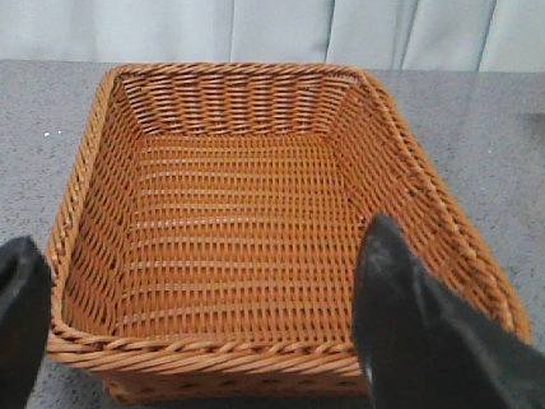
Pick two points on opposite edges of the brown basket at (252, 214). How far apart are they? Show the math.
Physical size ≈ 24.3 cm
Edge pixels: (51, 236), (467, 221)
Size in pixels = √((467 - 51)² + (236 - 221)²) = 416 px
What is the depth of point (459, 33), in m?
0.748
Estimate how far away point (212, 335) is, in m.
0.362
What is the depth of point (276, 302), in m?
0.389
